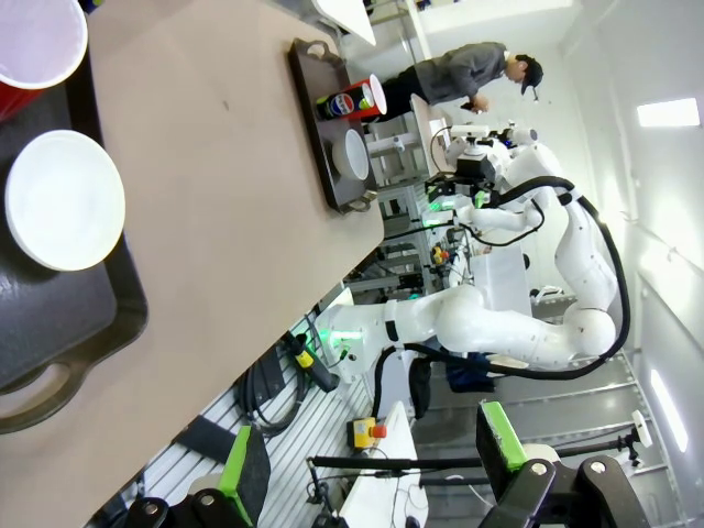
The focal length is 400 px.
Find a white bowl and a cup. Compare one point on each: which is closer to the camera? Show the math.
White bowl: at (350, 158), depth ≈ 88.1 cm
Cup: at (45, 32), depth ≈ 19.7 cm
Comparison: 19.7 < 88.1
Answer: cup
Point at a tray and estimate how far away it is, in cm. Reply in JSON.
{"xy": [69, 319], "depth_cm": 28.5}
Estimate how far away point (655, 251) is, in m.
2.970
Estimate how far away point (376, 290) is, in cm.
281.2
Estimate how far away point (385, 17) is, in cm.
321.4
